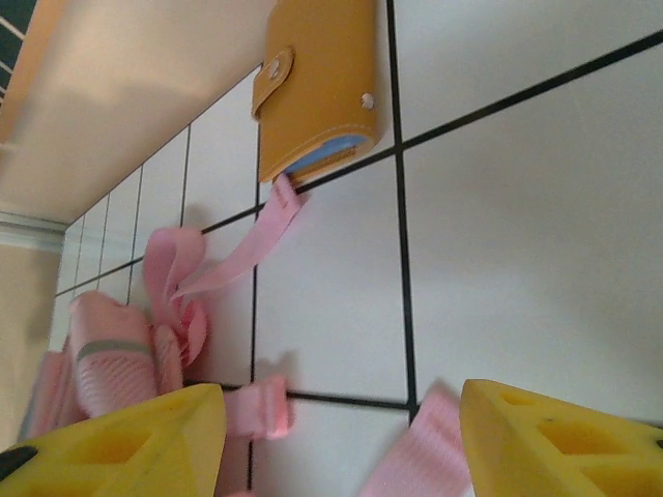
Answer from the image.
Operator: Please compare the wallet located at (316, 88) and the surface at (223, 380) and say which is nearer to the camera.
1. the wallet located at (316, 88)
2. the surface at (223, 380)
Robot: 1.
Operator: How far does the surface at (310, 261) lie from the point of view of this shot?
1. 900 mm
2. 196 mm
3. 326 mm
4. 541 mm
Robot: 2.
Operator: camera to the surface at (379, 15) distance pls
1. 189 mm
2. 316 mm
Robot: 1.
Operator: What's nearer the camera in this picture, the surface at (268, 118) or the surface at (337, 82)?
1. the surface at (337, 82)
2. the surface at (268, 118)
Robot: 1.
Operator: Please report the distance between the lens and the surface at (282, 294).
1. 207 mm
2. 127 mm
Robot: 1.
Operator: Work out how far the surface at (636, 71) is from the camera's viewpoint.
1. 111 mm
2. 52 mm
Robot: 1.
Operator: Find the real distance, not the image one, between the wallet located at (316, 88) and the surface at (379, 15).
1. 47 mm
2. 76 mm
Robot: 1.
